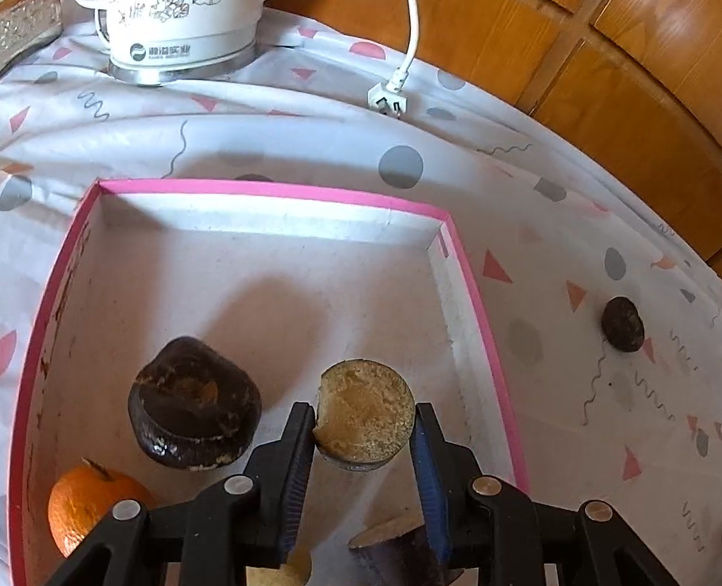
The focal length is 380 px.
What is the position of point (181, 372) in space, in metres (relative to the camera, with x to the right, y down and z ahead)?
(-0.061, 0.026, 0.115)

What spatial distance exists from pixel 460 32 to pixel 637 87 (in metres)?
0.204

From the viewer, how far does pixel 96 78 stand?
0.244m

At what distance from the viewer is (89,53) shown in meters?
0.263

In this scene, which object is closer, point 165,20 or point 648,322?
point 165,20

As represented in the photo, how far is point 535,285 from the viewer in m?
0.244

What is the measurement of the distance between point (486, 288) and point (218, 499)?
0.639 feet

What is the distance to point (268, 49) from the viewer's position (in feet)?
1.069

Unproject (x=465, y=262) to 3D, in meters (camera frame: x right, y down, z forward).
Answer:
(0.052, -0.015, 0.184)

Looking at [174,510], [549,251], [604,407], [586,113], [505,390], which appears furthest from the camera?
[586,113]

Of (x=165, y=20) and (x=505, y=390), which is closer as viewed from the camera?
(x=505, y=390)

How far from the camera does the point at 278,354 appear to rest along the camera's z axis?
0.157m

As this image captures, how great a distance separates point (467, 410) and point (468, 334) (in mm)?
36

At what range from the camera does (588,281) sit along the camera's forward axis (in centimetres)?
27.5

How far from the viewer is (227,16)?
23.6 centimetres

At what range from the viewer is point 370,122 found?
0.777ft

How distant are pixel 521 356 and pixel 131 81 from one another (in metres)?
0.373

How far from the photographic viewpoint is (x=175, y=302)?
155 millimetres

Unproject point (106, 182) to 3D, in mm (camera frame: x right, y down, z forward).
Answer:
(-122, -55, 146)

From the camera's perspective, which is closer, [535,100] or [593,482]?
[593,482]

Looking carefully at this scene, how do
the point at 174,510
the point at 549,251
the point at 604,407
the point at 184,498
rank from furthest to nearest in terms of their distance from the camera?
the point at 549,251, the point at 604,407, the point at 184,498, the point at 174,510

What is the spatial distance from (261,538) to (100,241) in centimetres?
16.2

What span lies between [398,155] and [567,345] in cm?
17.1
